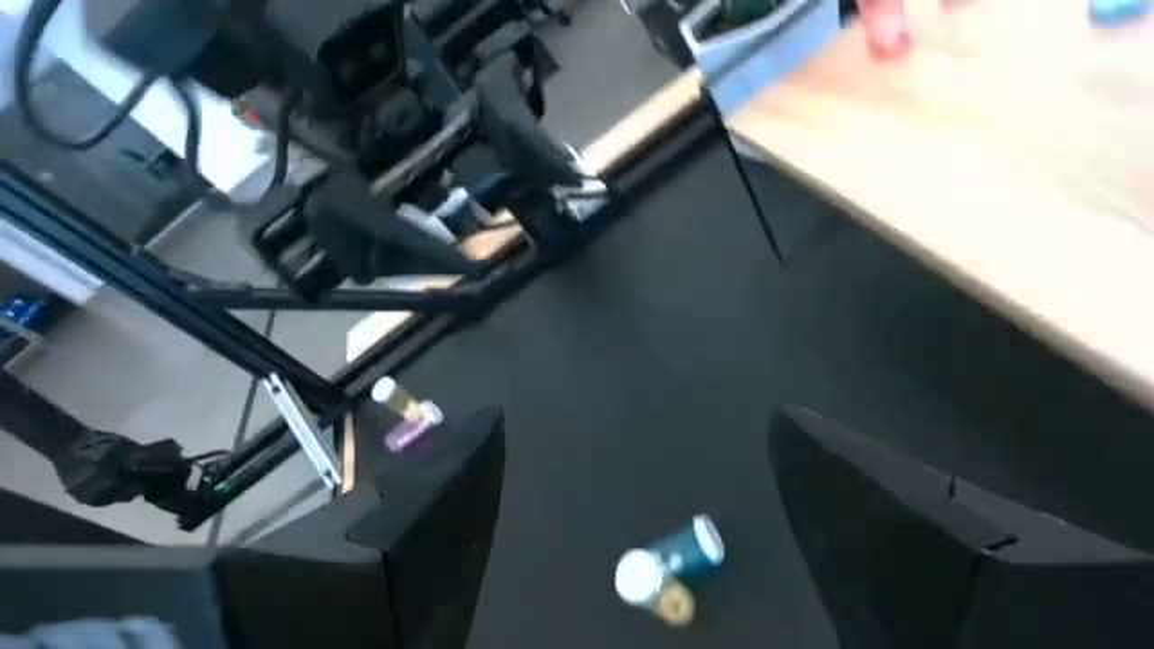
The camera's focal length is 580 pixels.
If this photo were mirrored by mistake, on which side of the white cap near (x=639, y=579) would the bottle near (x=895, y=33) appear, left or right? Left.
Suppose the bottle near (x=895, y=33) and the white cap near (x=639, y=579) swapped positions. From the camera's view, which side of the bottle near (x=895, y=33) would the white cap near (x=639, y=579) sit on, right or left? Right.
